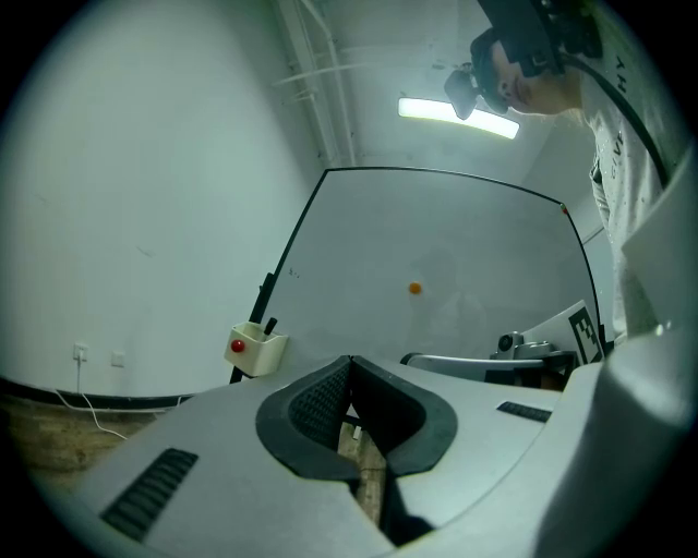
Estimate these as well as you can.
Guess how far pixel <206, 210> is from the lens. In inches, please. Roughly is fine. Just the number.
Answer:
39
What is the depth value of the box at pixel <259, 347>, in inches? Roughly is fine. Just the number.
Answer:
14
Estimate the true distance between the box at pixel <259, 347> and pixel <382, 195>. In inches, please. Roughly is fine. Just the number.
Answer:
26
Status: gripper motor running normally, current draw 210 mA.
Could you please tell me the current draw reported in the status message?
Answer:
The reported current draw is 210 mA.
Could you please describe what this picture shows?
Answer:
A fisheye view past a gripper's dark jaws shows a whiteboard with a small orange dot and a cream holder at its edge, while a person wearing head-mounted gear stands at the right.
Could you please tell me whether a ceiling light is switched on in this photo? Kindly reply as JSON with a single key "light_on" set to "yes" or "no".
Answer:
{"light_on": "yes"}
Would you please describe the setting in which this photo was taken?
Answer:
It is an indoor room with plain pale walls and a large whiteboard.
